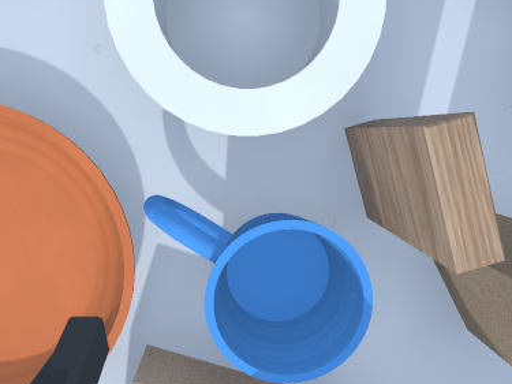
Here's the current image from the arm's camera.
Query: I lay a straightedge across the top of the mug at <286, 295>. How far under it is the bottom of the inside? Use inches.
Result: 2 inches
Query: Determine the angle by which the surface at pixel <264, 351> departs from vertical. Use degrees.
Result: 6°
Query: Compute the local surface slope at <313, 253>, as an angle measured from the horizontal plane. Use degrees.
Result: 0°
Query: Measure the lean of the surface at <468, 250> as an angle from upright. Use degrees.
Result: 90°
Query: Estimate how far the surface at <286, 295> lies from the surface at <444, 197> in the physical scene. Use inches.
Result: 5 inches
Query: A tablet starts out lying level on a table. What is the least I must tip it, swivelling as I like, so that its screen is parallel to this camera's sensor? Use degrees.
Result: 7°
